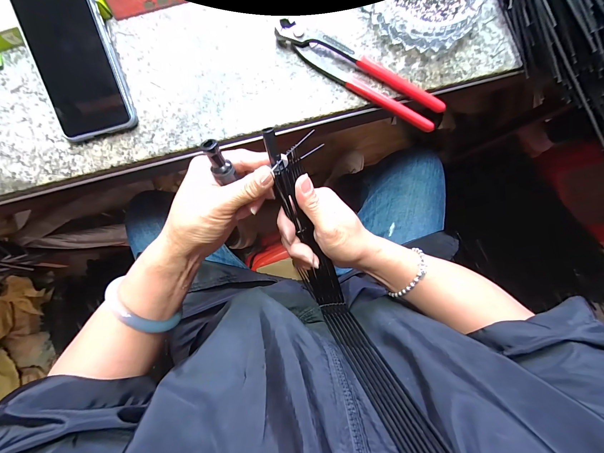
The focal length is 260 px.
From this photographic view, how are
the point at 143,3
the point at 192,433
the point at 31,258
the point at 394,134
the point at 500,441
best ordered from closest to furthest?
the point at 500,441
the point at 192,433
the point at 143,3
the point at 31,258
the point at 394,134

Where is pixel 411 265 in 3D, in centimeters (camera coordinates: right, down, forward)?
(11.2, 4.0, 26.7)

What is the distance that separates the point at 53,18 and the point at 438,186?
1.711ft

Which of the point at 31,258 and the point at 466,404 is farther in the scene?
the point at 31,258

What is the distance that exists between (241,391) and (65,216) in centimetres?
71.9

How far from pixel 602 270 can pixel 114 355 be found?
1323 mm

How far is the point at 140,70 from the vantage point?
0.28 metres

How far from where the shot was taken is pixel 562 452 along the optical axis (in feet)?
0.50

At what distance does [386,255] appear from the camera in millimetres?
262

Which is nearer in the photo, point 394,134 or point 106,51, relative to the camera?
point 106,51

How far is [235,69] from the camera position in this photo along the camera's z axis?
0.29 m

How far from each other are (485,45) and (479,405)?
361 millimetres

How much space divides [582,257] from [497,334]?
3.130 feet

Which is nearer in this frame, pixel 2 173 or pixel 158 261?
pixel 158 261

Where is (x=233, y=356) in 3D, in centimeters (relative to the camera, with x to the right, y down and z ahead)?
(-5.9, 11.1, 22.4)

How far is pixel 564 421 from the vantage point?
165 millimetres

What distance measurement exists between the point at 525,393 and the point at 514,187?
0.99m

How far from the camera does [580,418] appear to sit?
0.531 ft

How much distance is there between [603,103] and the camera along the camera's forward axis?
0.29 meters

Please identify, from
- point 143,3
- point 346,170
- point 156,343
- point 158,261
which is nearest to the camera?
point 158,261

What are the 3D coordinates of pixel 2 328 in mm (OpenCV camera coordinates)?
(-986, 336, 860)

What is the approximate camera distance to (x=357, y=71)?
0.954ft

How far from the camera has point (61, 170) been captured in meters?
0.28
